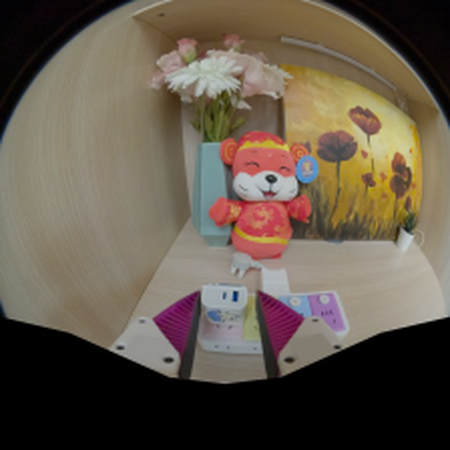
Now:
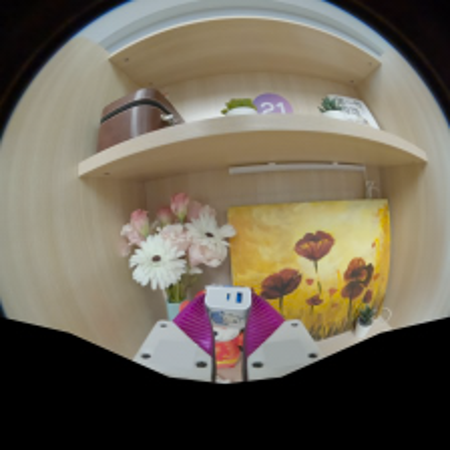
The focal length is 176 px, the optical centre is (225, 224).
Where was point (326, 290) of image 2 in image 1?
[378, 172]
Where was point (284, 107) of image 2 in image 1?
out of view
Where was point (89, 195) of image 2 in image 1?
[136, 27]
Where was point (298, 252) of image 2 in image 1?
[352, 119]
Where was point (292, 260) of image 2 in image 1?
[347, 124]
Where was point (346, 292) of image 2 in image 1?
[393, 185]
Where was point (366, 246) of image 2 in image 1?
[405, 147]
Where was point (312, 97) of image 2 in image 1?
out of view
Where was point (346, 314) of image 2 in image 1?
[392, 214]
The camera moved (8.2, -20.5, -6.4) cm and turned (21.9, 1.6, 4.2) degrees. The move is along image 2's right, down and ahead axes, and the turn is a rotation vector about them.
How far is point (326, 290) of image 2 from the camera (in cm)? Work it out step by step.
In image 1: (378, 172)
Lens distortion: too large to triangulate
Estimated depth ~ 37.6 cm
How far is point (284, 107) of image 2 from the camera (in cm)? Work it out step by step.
In image 1: out of view, so can't triangulate
Estimated depth ~ 39.0 cm
